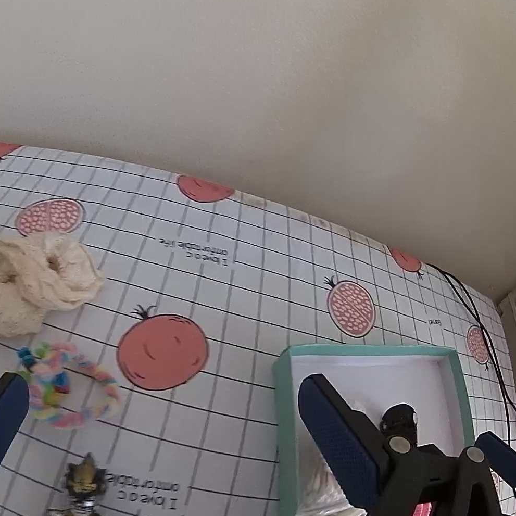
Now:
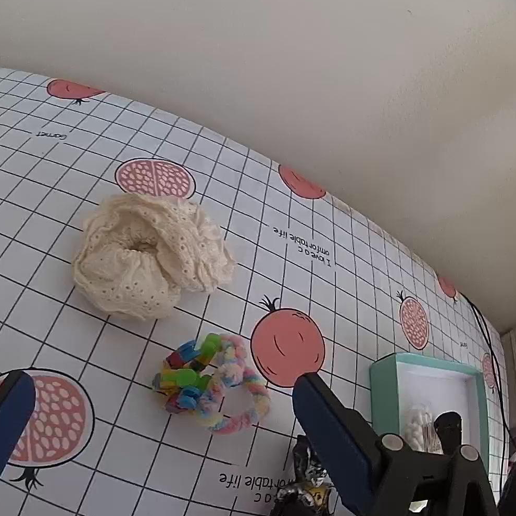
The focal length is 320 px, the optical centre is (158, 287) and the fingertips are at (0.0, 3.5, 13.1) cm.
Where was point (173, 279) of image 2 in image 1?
[30, 302]
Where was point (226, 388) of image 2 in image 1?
[40, 384]
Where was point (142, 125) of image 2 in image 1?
[47, 170]
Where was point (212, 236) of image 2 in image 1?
[76, 259]
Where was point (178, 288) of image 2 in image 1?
[42, 309]
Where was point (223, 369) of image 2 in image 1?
[34, 369]
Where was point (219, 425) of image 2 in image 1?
[55, 419]
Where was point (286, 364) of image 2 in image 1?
[157, 368]
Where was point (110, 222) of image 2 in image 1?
out of view
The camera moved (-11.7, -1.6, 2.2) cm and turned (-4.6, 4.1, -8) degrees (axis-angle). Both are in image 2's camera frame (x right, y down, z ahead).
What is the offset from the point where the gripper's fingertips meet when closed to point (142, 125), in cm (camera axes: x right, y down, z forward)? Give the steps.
Match in image 1: (47, 170)
Lens distortion: too large to triangulate
Depth: about 30.1 cm
Right of the camera: about -1.7 cm
Down from the camera: about -16.7 cm
From the fingertips = (right, down, depth) - fingertips = (-1.7, -16.7, 30.1) - (0.0, 3.5, 13.1) = (-1.7, -20.2, 17.0) cm
Would the fingertips close on that exact spot? no
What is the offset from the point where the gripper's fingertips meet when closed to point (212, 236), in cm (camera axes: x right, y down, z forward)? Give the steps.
Match in image 1: (76, 259)
Lens distortion: small
Without the rotation = (76, 259) rotated by (4.6, -4.1, 8) degrees = (57, 219)
Parallax in x = 57 - 212 = -155 px
Pixels from centre = 57 - 158 = -101 px
Depth = (focal length * move right - pixels from centre * move ahead) / parallax = (320 * (-11.7) - (-101) * 2.2) / (-155) = (-3744 - (-222.2)) / (-155) = -3521.8 / (-155) = 22.7 cm
Right of the camera = (x - centre x) * depth / focal length = (212 - 158) * 22.7 / 320 = 3.8 cm
Down from the camera = (y - centre y) * depth / focal length = (236 - 287) * 22.7 / 320 = -3.6 cm
From the fingertips = (right, down, depth) - fingertips = (3.8, -3.6, 22.7) - (0.0, 3.5, 13.1) = (3.8, -7.1, 9.6) cm
Would the fingertips close on that exact spot? no
